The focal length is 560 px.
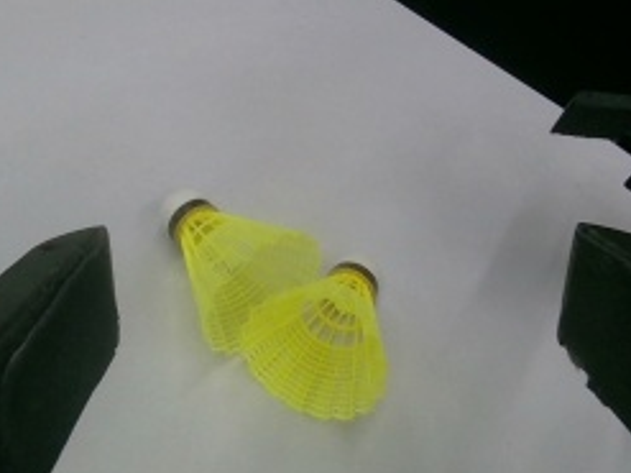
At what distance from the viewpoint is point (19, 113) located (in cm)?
29.9

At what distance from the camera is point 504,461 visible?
0.273m

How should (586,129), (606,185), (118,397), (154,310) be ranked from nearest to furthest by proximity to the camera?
(118,397), (154,310), (586,129), (606,185)

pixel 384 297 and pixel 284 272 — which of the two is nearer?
pixel 284 272

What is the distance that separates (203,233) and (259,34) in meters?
0.220

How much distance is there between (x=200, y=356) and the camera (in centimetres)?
25.3

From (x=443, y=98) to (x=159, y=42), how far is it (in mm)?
217

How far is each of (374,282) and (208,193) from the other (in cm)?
10.7

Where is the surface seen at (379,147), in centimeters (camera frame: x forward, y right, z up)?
(37.8, 4.3, 6.1)

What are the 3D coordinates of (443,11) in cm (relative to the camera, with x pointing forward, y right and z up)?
(89.0, 20.4, 36.2)

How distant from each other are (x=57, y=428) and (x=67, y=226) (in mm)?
220

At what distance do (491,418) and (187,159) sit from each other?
214 mm

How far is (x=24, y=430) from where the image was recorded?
6.3 cm

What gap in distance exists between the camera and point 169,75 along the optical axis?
0.355m

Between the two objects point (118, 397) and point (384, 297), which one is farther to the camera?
point (384, 297)

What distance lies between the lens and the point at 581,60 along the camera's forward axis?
78.4 centimetres

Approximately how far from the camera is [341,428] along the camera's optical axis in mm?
256

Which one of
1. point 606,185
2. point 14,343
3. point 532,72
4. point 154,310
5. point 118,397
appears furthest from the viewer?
point 532,72

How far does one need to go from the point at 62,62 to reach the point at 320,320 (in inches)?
8.87

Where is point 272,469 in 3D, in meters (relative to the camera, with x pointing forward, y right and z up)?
(0.236, -0.019, -0.098)

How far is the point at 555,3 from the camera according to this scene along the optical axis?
771 mm

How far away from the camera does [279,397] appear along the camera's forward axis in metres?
0.251
